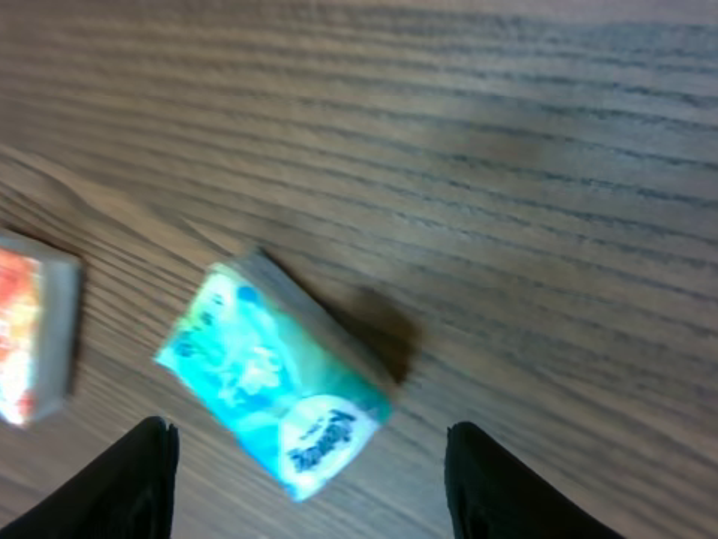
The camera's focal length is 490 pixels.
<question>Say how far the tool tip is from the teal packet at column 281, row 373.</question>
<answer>5.8 cm.</answer>
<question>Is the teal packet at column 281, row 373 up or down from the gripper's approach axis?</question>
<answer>Down.</answer>
